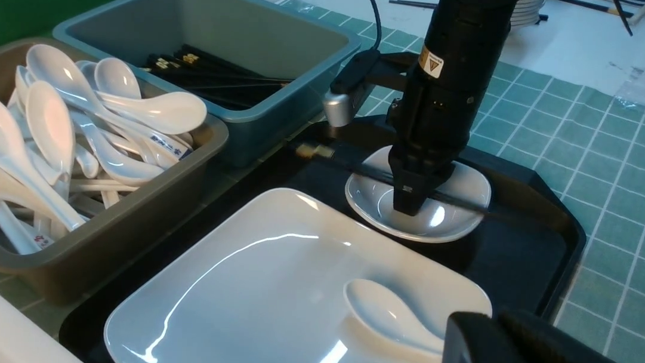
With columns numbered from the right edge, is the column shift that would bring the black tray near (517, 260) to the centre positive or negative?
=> positive
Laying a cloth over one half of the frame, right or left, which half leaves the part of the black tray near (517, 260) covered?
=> right
